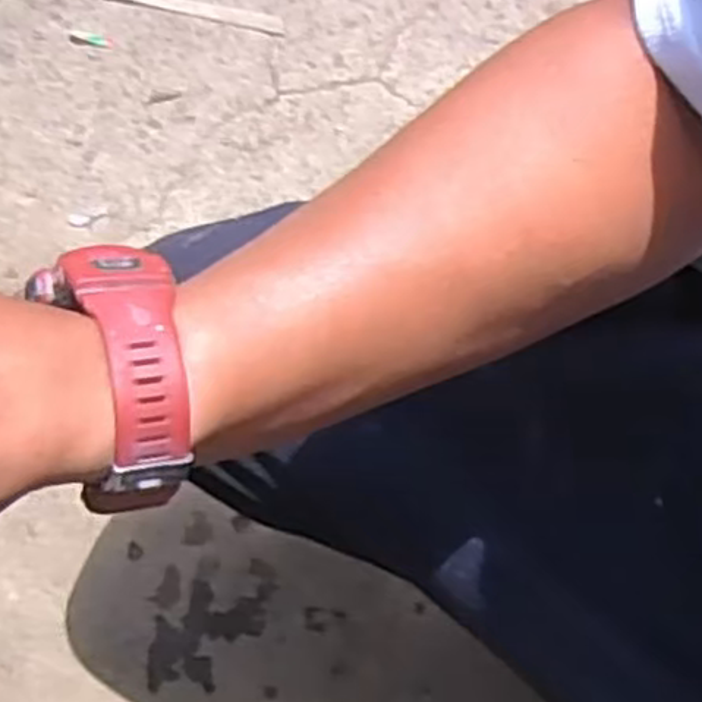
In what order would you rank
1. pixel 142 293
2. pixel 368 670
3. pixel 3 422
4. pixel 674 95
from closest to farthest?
pixel 3 422 → pixel 142 293 → pixel 674 95 → pixel 368 670

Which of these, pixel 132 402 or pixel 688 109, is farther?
pixel 688 109

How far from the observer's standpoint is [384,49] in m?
0.966

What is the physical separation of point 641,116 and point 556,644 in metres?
0.250

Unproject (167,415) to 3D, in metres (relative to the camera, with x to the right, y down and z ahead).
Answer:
(-0.050, 0.017, 0.274)

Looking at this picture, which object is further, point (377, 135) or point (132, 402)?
point (377, 135)

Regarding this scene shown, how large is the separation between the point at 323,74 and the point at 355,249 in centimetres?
69.9

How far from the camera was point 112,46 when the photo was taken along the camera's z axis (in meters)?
0.964

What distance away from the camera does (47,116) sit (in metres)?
0.937

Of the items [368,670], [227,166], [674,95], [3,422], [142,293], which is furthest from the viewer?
[227,166]

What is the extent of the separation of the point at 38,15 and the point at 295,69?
0.910 feet

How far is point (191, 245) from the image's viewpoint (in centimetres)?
53.6

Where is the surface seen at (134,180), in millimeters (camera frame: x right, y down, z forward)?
(-204, -160, 915)

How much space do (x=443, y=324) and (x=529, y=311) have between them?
33 mm

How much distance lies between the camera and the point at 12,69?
0.958 metres

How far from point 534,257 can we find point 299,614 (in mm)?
537

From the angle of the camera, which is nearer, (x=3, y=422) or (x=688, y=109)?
(x=3, y=422)

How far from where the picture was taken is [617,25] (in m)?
0.321

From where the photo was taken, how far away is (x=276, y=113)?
939 millimetres

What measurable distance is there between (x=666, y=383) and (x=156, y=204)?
0.561m

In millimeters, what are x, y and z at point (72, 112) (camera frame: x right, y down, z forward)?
(-272, -233, 941)

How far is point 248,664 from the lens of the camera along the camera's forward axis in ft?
2.545

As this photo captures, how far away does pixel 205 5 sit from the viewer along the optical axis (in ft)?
3.224
